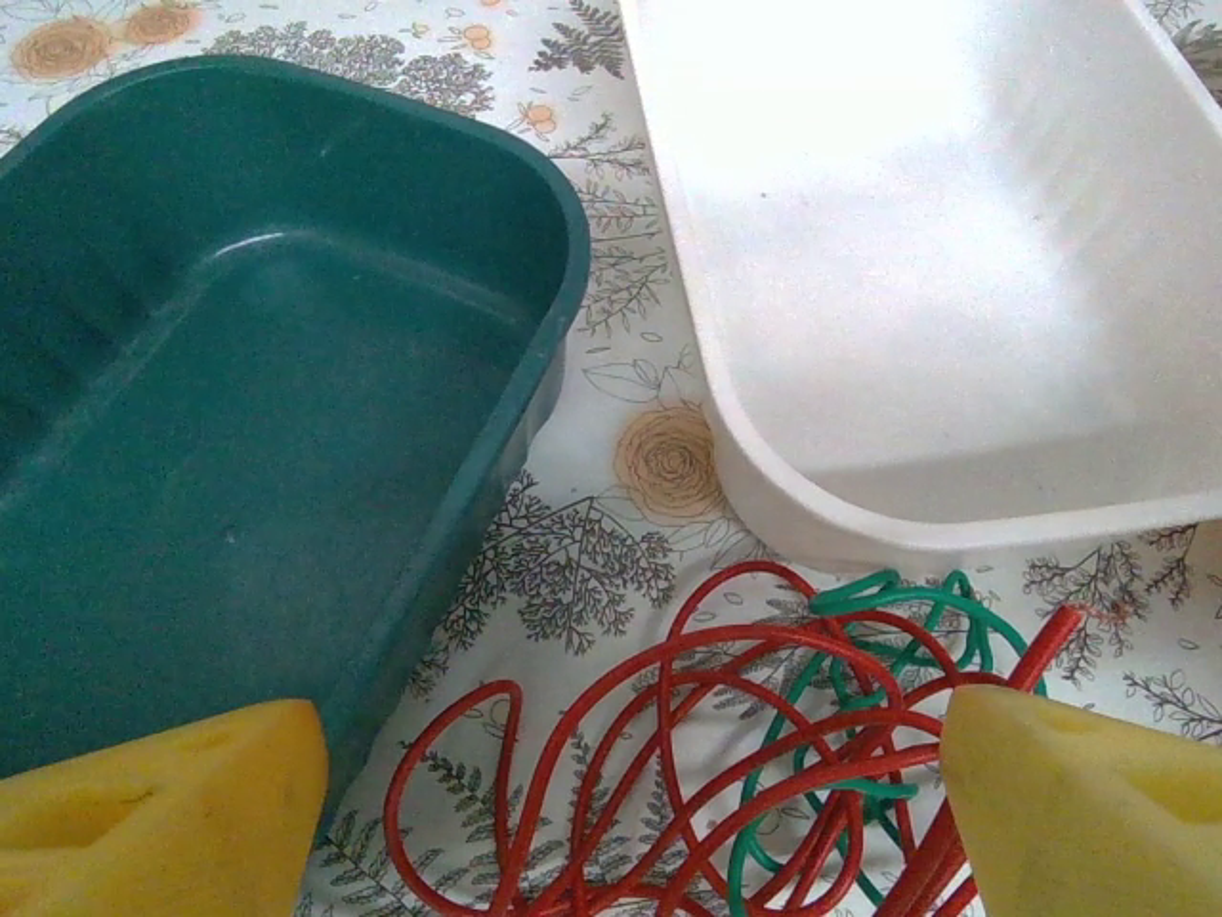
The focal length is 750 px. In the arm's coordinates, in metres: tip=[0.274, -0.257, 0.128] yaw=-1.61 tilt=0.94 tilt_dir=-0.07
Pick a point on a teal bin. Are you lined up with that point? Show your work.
Teal bin: pixel (291, 285)
Spot straight below the gripper: (612, 792)
Gap right in the picture: about -0.111 m
Gap up in the picture: about 0.162 m
Picture right, in the arm's axes = (cos(yaw), sin(yaw)) = (cos(-1.61), sin(-1.61)) = (-0.039, -0.999)
Picture up, in the arm's axes = (-sin(yaw), cos(yaw)) = (0.999, -0.039)
Move = gap right * picture right + gap up * picture up = -0.111 * (-0.039, -0.999) + 0.162 * (0.999, -0.039) = (0.166, 0.105) m
New position = tip + move = (0.274, -0.257) + (0.166, 0.105) = (0.440, -0.152) m
Distance to move = sqrt(0.166^2 + 0.105^2) = 0.196 m
Lined up (within 0.02 m)? 0.196 >= 0.02, so no
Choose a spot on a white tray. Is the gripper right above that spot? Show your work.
White tray: pixel (944, 211)
Spot straight below the gripper: (612, 792)
Gap right in the picture: about 0.124 m
Gap up in the picture: about 0.197 m
Picture right, in the arm's axes = (cos(yaw), sin(yaw)) = (cos(-1.61), sin(-1.61)) = (-0.039, -0.999)
Picture up, in the arm's axes = (-sin(yaw), cos(yaw)) = (0.999, -0.039)
Move = gap right * picture right + gap up * picture up = 0.124 * (-0.039, -0.999) + 0.197 * (0.999, -0.039) = (0.192, -0.132) m
New position = tip + move = (0.274, -0.257) + (0.192, -0.132) = (0.466, -0.389) m
Distance to move = sqrt(0.192^2 + (-0.132)^2) = 0.233 m
Lined up (within 0.02 m)? 0.233 >= 0.02, so no
